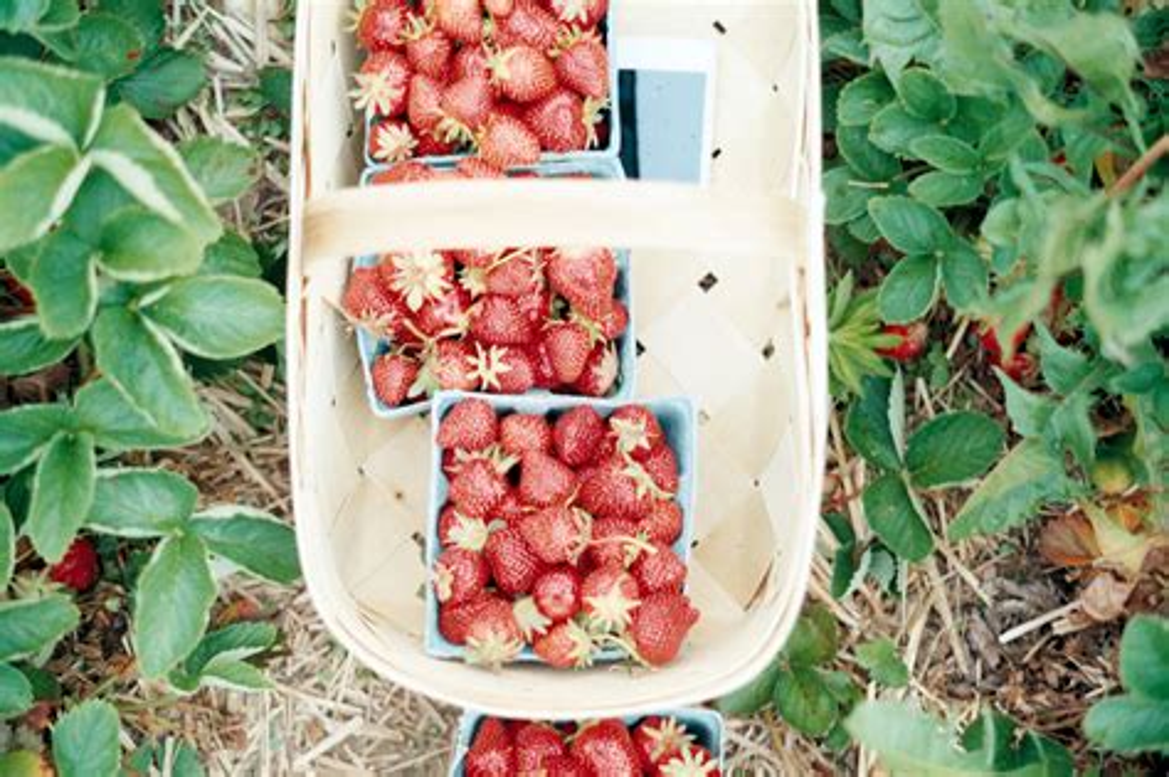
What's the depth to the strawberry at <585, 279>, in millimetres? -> 1208 millimetres.
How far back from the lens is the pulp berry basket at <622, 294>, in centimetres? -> 124.7 centimetres.
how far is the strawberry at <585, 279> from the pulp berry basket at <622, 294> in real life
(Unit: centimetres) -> 4.4 centimetres.
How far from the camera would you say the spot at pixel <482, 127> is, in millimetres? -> 1233 millimetres.
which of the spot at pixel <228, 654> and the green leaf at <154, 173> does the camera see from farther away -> The spot at pixel <228, 654>.
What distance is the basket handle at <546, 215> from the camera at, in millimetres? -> 1071 millimetres.
